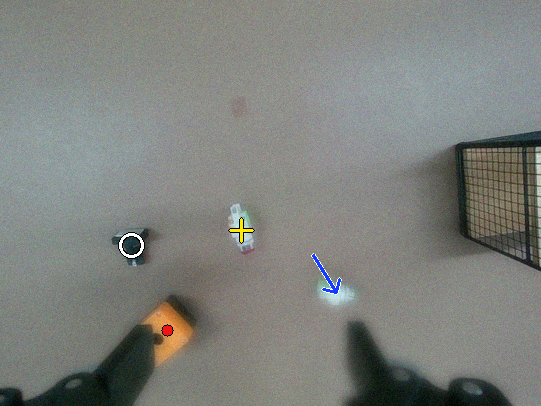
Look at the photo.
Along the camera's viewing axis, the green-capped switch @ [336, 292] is 53.9 cm out.
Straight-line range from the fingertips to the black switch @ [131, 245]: 43.8 cm.
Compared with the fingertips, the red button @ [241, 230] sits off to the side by 4.2 cm to the left.
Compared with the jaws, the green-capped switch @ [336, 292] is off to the right.
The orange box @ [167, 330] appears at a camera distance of 51.9 cm.
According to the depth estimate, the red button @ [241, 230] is 52.9 cm from the camera.
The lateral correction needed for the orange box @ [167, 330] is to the left.
